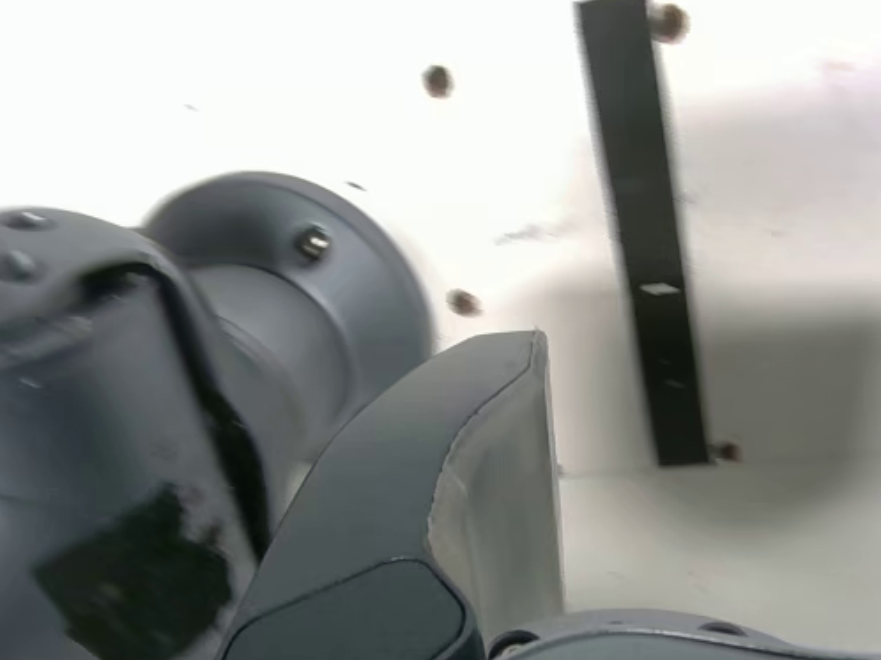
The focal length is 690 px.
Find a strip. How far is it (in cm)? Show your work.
Pixel: (644, 225)
Opposite edges: (616, 233), (677, 225)
Span in the image = √((677 − 616)² + (233 − 225)²) = 62 px
Actual span ≈ 1.8 cm
Depth = focal length × actual span / span in the image = 690 × 1.8 / 62 = 20.0 cm
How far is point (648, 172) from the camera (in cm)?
19.5
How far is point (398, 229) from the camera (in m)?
0.21
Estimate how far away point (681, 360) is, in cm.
22.4
